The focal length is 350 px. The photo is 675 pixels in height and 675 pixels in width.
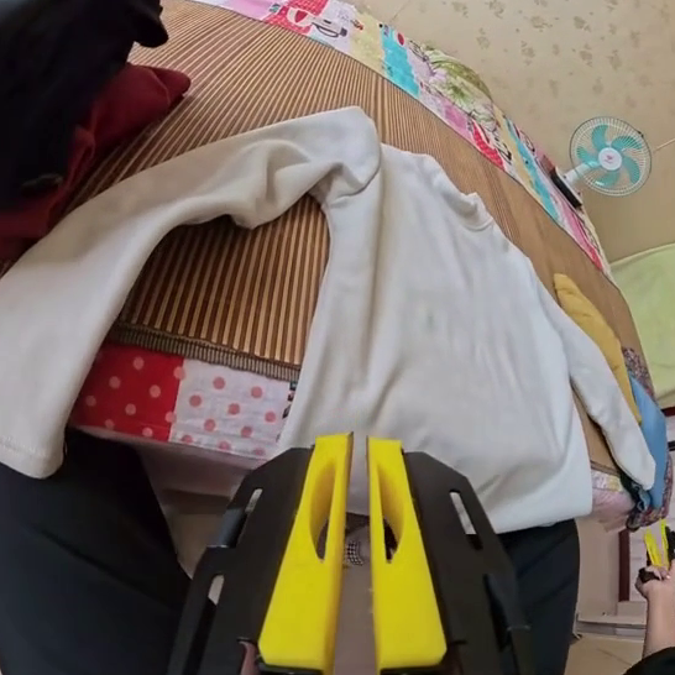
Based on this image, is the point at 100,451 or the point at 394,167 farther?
the point at 394,167

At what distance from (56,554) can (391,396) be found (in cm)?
33.0

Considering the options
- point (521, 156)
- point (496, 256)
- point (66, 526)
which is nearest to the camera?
point (66, 526)

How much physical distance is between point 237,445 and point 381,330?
0.191 metres

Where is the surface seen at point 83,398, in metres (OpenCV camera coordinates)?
(-0.209, 0.035, 0.244)

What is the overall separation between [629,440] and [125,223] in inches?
42.21

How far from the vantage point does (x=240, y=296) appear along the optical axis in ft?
1.090

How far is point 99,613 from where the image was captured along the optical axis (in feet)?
0.506

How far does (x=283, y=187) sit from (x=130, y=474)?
1.166ft

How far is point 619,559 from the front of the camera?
2.101 metres

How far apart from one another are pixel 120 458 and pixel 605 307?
1548 millimetres

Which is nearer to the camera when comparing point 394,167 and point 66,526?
point 66,526

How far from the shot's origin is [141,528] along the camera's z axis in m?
0.257

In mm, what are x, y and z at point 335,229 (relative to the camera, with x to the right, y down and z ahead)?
(-3, -132, 428)

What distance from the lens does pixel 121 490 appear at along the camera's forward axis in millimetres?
271

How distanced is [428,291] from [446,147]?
64.6 cm

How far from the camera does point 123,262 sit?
23.2cm

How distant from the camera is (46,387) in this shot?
19.3cm

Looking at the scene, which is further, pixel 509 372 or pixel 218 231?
pixel 509 372

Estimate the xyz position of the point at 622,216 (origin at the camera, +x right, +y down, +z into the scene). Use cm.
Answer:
(200.9, -105.4, 204.9)

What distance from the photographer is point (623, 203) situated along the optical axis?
1.948 metres

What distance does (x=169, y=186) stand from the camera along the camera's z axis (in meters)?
0.327

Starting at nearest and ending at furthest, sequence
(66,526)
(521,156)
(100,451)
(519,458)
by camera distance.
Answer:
(66,526), (100,451), (519,458), (521,156)
